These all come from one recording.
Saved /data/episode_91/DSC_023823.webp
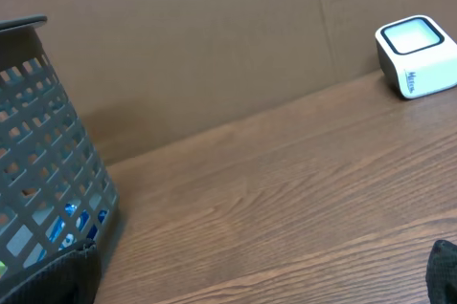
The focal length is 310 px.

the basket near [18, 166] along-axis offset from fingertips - 16.9 centimeters
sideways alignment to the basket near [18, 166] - left by 21.5 centimeters
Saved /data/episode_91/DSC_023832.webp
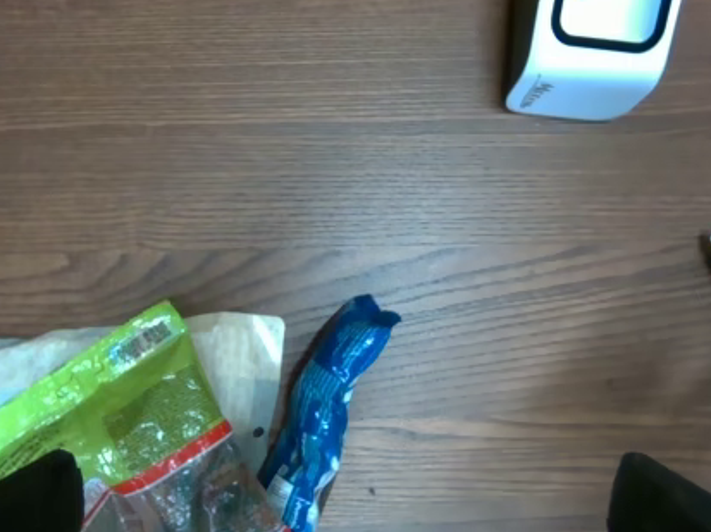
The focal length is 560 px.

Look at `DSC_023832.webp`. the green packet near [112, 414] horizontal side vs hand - left
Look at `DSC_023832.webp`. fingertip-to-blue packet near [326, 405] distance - 25.8 centimeters
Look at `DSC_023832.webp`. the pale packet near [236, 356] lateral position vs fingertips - left by 6.8 centimeters
